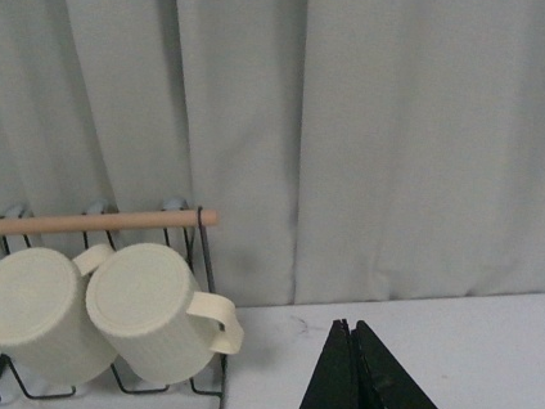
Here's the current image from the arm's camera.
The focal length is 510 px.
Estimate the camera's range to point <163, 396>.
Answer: I'd estimate 46.0 centimeters.
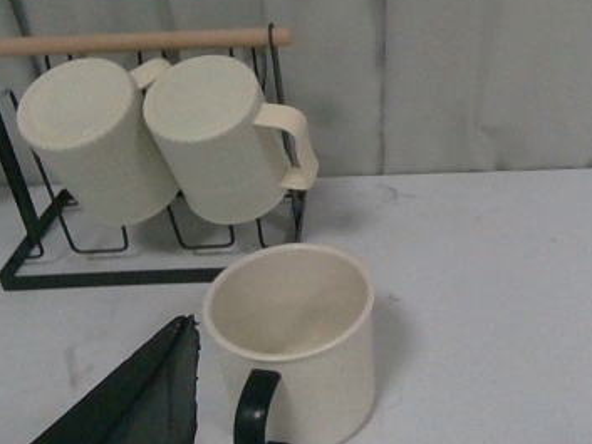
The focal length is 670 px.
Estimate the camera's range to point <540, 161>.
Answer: I'd estimate 59.8 centimeters.
